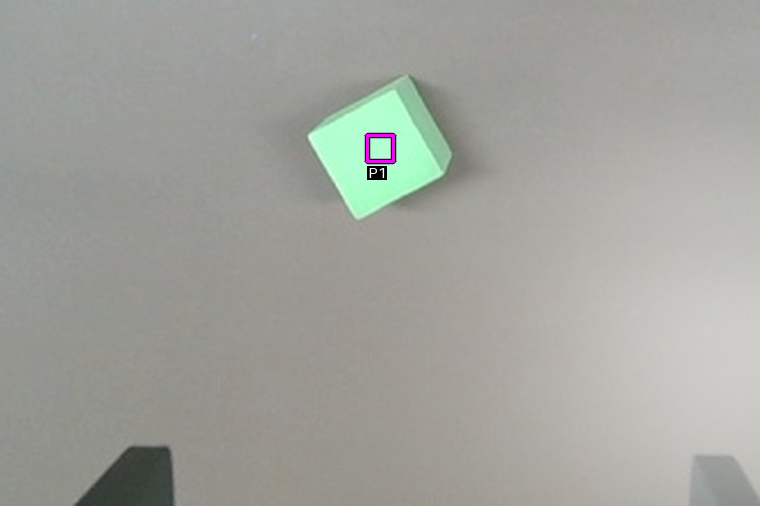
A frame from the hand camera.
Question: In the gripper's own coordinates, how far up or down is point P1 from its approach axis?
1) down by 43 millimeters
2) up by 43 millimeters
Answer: 2

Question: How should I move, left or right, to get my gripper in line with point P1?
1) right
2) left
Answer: 2

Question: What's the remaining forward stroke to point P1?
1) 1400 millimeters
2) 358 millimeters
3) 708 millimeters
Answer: 2

